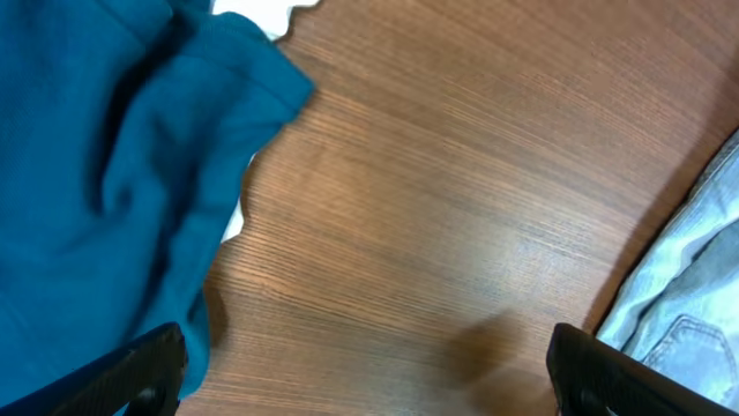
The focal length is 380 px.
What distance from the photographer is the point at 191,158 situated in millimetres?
191

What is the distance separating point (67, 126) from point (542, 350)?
346 mm

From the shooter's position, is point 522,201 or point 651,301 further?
point 651,301

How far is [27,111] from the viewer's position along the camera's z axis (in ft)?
0.477

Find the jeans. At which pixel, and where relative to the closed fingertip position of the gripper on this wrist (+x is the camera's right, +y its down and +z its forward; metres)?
[693,288], offset (0.284, 0.036, 0.229)

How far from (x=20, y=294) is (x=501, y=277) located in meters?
0.285

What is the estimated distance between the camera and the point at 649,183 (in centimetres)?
30.6

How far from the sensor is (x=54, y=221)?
15.4 cm

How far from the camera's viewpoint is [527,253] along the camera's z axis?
11.29 inches

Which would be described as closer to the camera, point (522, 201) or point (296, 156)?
point (296, 156)

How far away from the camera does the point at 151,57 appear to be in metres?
0.160

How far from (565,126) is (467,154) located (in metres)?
0.081

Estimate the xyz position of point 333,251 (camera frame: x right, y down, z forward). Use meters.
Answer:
(-0.024, 0.027, 0.243)

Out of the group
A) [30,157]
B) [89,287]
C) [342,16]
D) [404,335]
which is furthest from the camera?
[404,335]

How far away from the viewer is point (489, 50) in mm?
243

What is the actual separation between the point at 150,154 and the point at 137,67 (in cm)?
3.6

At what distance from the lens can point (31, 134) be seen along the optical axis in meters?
0.147

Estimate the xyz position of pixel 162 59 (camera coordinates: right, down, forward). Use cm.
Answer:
(-9.2, -6.6, 16.4)
